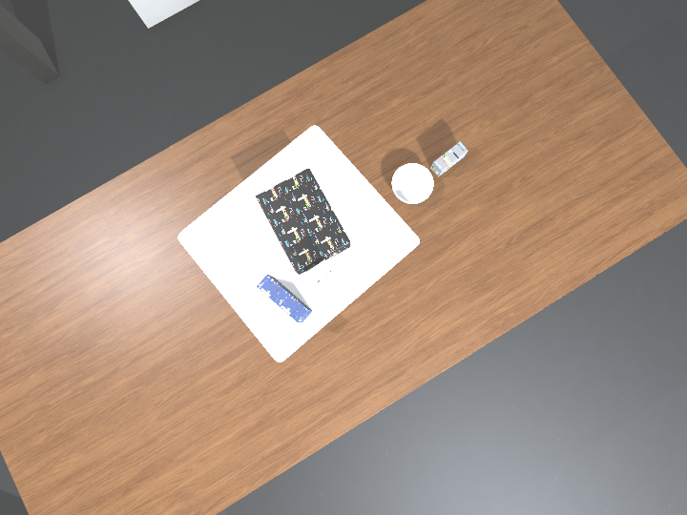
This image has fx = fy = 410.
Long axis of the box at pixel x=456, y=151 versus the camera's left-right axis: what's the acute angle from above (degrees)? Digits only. 38
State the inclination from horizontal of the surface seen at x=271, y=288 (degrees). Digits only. 0
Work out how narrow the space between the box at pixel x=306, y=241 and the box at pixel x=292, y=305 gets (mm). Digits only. 45
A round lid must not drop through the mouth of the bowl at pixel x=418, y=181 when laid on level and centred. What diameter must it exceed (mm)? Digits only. 98
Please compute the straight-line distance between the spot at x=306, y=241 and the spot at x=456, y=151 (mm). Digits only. 436
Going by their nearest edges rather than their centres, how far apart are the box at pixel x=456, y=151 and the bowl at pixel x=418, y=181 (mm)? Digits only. 18
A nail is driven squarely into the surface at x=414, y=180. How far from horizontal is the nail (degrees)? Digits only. 90
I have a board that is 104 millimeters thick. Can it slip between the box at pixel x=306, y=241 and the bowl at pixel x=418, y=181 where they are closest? yes
